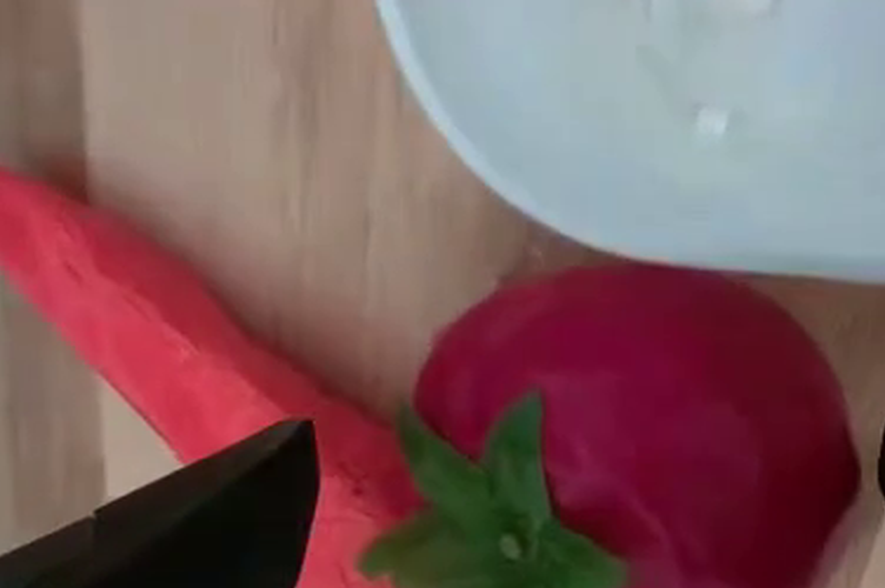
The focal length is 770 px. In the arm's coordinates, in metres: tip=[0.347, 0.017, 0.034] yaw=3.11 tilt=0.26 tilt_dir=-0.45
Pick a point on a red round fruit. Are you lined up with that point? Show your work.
Red round fruit: pixel (629, 516)
Where the gripper would land: (600, 458)
Offset right in the picture ≈ 0.007 m
Offset up in the picture ≈ 0.001 m
Picture right, in the arm's axes = (cos(yaw), sin(yaw)) = (cos(3.11), sin(3.11)) = (-1.000, 0.032)
Picture up, in the arm's axes = (-sin(yaw), cos(yaw)) = (-0.032, -1.000)
Move = offset right × picture right + offset up × picture up = 0.007 × (-1.000, 0.032) + 0.001 × (-0.032, -1.000) = (-0.007, -0.001) m
Goal = tip + move = (0.347, 0.017) + (-0.007, -0.001) = (0.340, 0.016) m
Length of the move = √((-0.007)² + (-0.001)²) = 0.007 m
Lined up (within 0.02 m)? 0.007 < 0.02, so yes
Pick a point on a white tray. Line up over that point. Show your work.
White tray: pixel (829, 83)
Where the gripper would land: (600, 458)
Offset right in the picture ≈ 0.031 m
Offset up in the picture ≈ 0.053 m
Picture right, in the arm's axes = (cos(yaw), sin(yaw)) = (cos(3.11), sin(3.11)) = (-1.000, 0.032)
Picture up, in the arm's axes = (-sin(yaw), cos(yaw)) = (-0.032, -1.000)
Move = offset right × picture right + offset up × picture up = 0.031 × (-1.000, 0.032) + 0.053 × (-0.032, -1.000) = (-0.033, -0.052) m
Goal = tip + move = (0.347, 0.017) + (-0.033, -0.052) = (0.314, -0.035) m
Length of the move = √((-0.033)² + (-0.052)²) = 0.062 m
Lined up before the move (within 0.02 m)? 0.062 ≥ 0.02, so no
